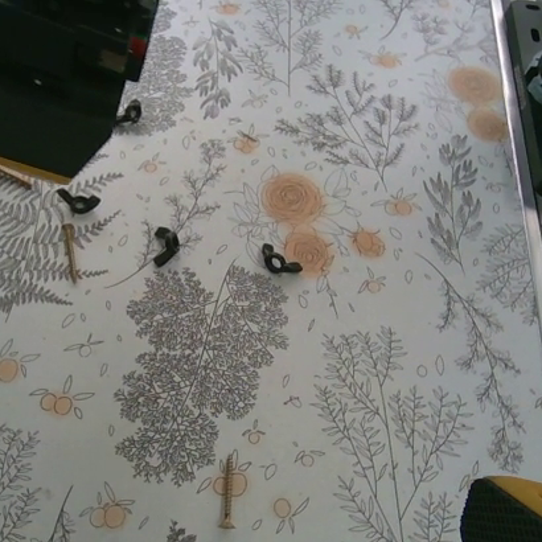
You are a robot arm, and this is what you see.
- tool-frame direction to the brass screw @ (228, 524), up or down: down
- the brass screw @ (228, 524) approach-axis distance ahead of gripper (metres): 0.11
